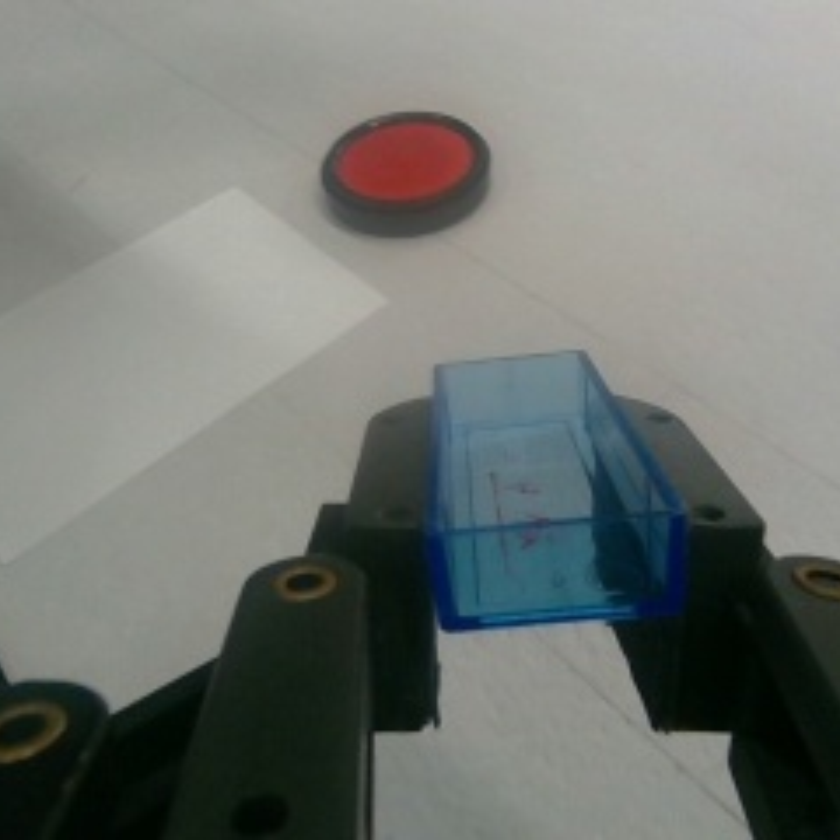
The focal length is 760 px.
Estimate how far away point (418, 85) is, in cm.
36.7
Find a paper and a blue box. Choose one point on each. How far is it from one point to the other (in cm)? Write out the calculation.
Paper: pixel (68, 393), depth ≈ 26.1 cm
Blue box: pixel (547, 568), depth ≈ 7.5 cm
Offset in the image plane ≈ 14.3 cm
Depth offset = 26.1 - 7.5 = 18.6 cm
Straight-line distance = sqrt(offset in the image plane^2 + depth offset^2) = sqrt(14.3^2 + 18.6^2) = 23.5 cm
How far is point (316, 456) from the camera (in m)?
0.237
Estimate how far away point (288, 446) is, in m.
0.240
